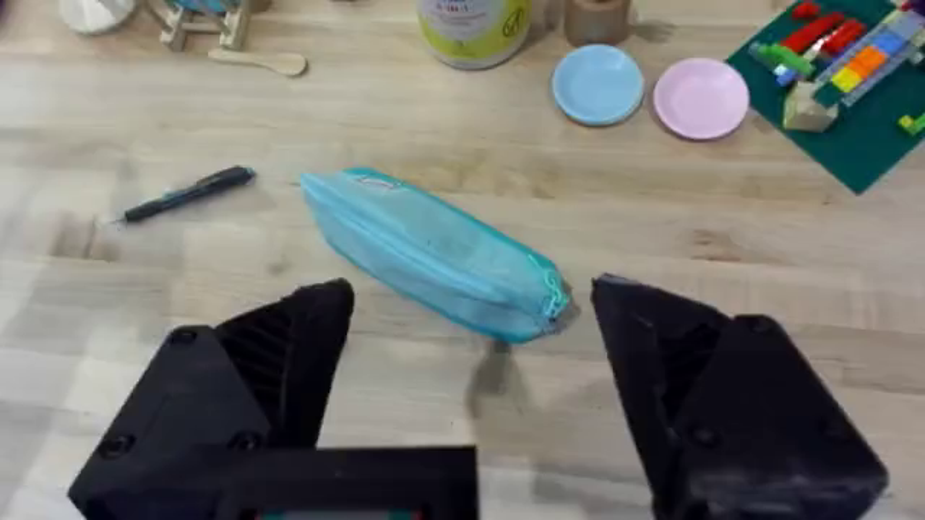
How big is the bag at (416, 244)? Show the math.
Actual span ≈ 23.8 cm
Edge pixels: (300, 182), (564, 323)
Apparent span = √((564 - 300)² + (323 - 182)²) = 299 px
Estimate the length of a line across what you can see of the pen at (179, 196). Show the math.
Actual span ≈ 13.4 cm
Edge pixels: (123, 216), (253, 170)
Apparent span = √((253 - 123)² + (216 - 170)²) = 138 px
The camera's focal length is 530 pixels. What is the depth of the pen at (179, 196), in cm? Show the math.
Depth = focal length · actual span / apparent span = 530 · 13.4 / 138 = 51.5 cm
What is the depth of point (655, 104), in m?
0.469
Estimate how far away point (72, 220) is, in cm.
52.8
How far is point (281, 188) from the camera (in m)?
0.507
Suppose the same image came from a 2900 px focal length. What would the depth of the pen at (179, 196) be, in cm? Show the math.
Depth = focal length · actual span / apparent span = 2900 · 13.4 / 138 = 281.6 cm
